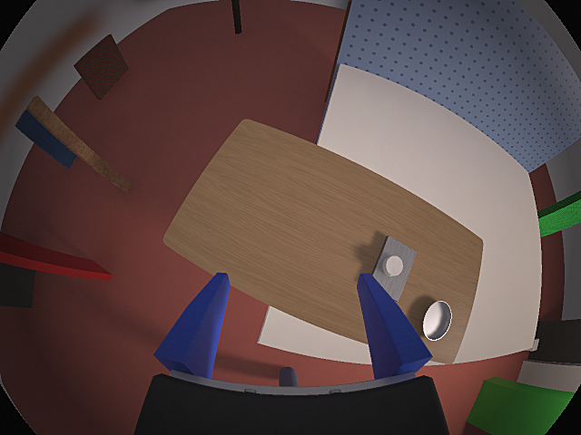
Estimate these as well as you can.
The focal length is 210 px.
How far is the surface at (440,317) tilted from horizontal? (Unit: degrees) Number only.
0
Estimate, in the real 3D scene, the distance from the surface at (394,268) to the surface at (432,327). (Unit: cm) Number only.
15.0
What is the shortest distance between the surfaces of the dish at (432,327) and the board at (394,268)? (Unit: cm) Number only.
6.2
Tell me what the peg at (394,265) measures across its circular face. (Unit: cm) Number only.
3.1
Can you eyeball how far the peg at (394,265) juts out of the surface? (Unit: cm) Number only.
1.2
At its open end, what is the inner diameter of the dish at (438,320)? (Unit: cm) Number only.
7.0
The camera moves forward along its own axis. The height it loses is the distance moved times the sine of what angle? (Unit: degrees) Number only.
72
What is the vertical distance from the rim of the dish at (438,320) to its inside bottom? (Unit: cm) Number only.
1.1
